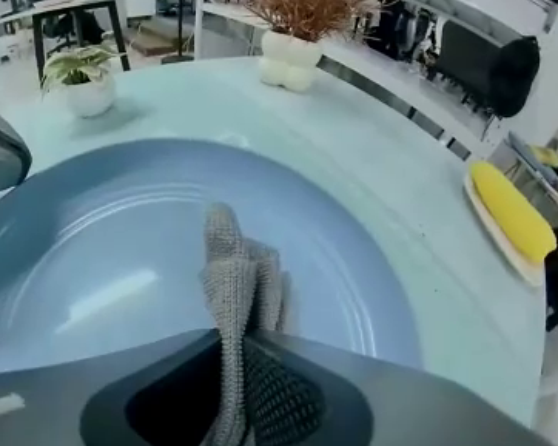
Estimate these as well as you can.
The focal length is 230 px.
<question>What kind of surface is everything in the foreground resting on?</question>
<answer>A pale, rounded tabletop</answer>
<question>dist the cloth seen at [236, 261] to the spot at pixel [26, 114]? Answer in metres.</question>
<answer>approximately 0.337 m</answer>
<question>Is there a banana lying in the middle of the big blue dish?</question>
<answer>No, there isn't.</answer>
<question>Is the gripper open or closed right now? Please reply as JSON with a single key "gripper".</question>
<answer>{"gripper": "closed"}</answer>
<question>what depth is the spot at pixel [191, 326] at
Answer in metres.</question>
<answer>approximately 0.110 m</answer>
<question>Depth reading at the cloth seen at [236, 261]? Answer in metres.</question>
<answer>approximately 0.110 m</answer>
